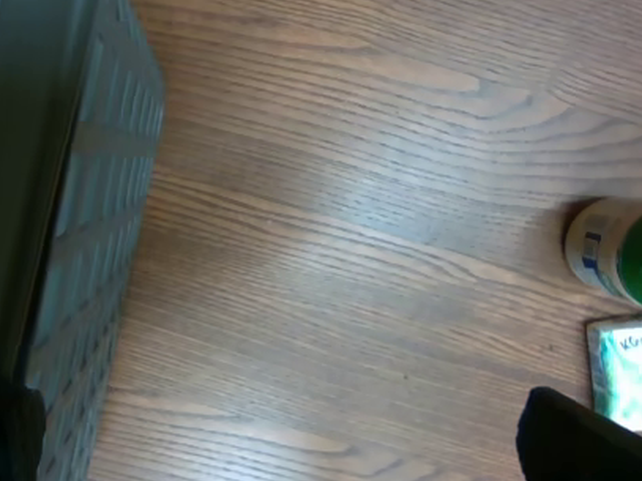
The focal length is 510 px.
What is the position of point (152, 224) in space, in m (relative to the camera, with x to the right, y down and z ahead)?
(-0.123, -0.012, 0.363)

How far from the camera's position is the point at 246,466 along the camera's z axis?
395 mm

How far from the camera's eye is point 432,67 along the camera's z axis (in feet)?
1.198

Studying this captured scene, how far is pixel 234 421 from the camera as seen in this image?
390mm

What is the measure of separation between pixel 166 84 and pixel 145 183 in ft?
0.245

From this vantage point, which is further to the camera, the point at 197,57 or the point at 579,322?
the point at 579,322

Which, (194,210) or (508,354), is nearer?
(194,210)

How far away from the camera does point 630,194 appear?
389 millimetres

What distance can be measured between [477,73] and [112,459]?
1.299ft

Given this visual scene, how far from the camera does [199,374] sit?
0.382 m

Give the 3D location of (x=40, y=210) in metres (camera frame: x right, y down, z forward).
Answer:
(-0.054, -0.006, 0.093)

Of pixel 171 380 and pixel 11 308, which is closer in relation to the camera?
pixel 11 308

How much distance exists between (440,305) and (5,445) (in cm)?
33.6

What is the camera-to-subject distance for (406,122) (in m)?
0.369

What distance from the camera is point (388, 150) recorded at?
14.58 inches

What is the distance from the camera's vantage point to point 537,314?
1.298 feet

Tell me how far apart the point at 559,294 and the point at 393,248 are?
0.128 m

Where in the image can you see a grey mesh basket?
[68,257]
